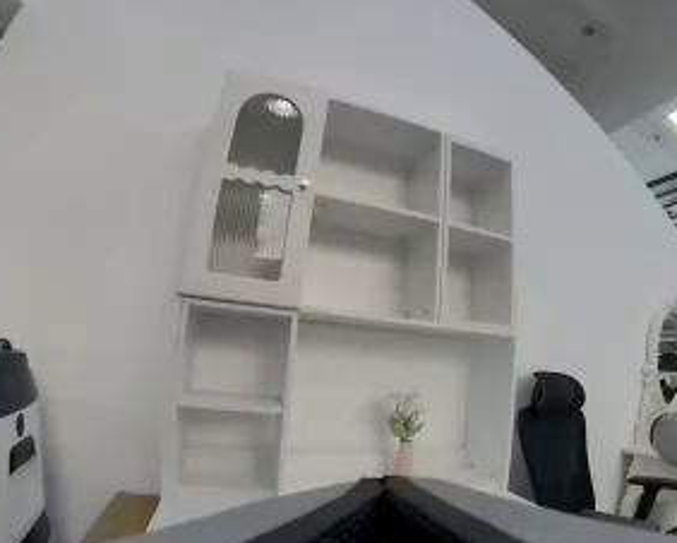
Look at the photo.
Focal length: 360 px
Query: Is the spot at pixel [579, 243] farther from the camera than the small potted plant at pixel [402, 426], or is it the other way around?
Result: the spot at pixel [579, 243]
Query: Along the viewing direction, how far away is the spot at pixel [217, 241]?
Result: about 2.9 feet
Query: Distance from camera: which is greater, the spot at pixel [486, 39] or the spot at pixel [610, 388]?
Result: the spot at pixel [486, 39]
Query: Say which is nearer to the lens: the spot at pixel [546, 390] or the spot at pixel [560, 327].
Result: the spot at pixel [546, 390]
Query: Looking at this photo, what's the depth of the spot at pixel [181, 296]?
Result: about 2.8 feet
